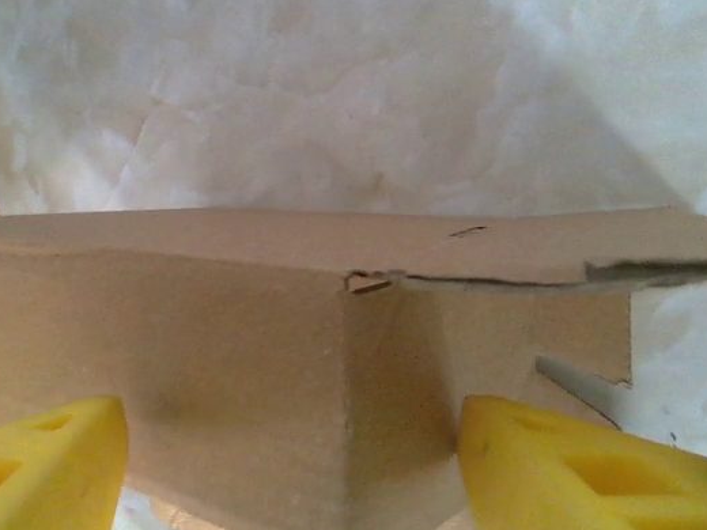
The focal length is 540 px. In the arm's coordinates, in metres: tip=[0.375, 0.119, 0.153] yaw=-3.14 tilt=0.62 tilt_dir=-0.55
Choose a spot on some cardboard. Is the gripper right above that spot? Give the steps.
Cardboard: pixel (291, 356)
Going straight down, the gripper lands at: (293, 422)
Gap right in the image ≈ 0.006 m
Gap up in the image ≈ 0.017 m
Image right, in the arm's axes = (cos(yaw), sin(yaw)) = (cos(-3.14), sin(-3.14)) = (-1.000, -0.002)
Image up, in the arm's axes = (-sin(yaw), cos(yaw)) = (0.002, -1.000)
Move = gap right × image right + gap up × image up = 0.006 × (-1.000, -0.002) + 0.017 × (0.002, -1.000) = (-0.006, -0.017) m
New position = tip + move = (0.375, 0.119) + (-0.006, -0.017) = (0.369, 0.102) m
Distance to move = √((-0.006)² + (-0.017)²) = 0.018 m
Lined up (within 0.02 m)? 0.018 < 0.02, so yes
